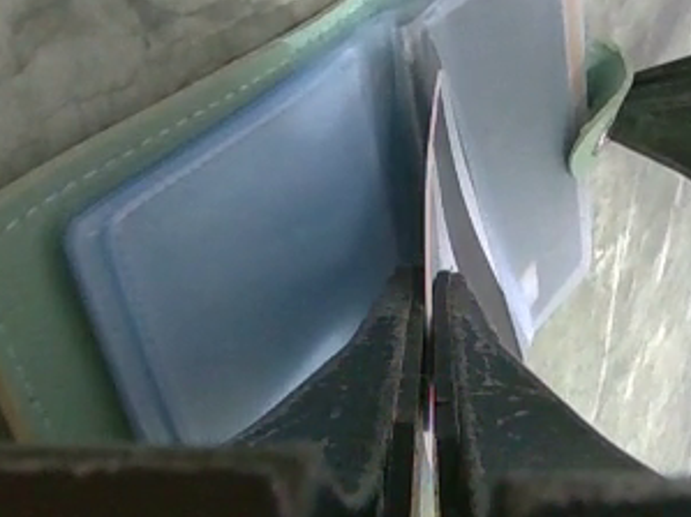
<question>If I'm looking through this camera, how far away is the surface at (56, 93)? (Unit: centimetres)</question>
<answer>11.4</answer>
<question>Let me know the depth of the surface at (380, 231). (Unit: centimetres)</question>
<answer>15.8</answer>
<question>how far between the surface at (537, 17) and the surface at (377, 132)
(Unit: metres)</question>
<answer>0.056</answer>
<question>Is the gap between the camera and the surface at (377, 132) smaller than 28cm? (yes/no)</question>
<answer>yes</answer>
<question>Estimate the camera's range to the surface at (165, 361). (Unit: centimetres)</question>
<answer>12.6</answer>
